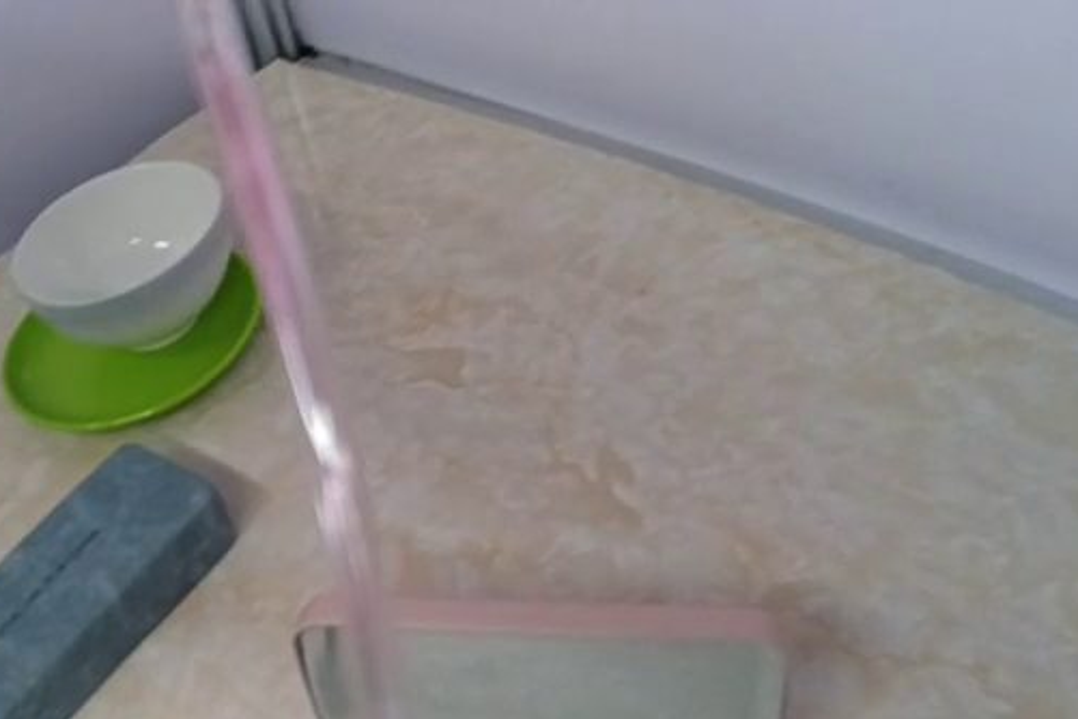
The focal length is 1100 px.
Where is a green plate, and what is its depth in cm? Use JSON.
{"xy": [65, 386], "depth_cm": 58.5}
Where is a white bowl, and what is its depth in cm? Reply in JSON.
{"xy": [119, 263], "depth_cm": 60.2}
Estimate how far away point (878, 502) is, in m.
0.44
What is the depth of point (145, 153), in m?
0.74
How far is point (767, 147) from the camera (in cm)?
59.3
